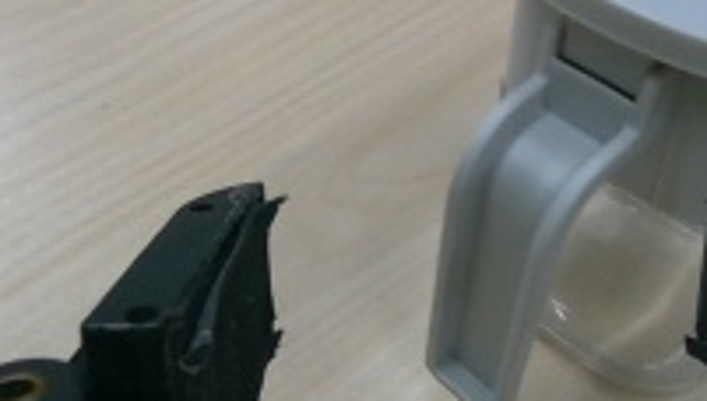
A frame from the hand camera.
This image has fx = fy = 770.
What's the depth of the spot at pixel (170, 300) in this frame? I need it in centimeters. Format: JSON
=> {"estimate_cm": 7.5}
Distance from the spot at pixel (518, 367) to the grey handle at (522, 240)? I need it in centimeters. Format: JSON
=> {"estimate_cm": 3.5}
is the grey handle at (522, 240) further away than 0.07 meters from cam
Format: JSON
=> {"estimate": true}
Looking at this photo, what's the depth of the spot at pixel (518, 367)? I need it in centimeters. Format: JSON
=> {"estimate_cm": 15.1}
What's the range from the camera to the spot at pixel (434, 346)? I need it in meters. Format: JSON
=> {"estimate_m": 0.162}
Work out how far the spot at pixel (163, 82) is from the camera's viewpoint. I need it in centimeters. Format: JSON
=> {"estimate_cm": 28.3}
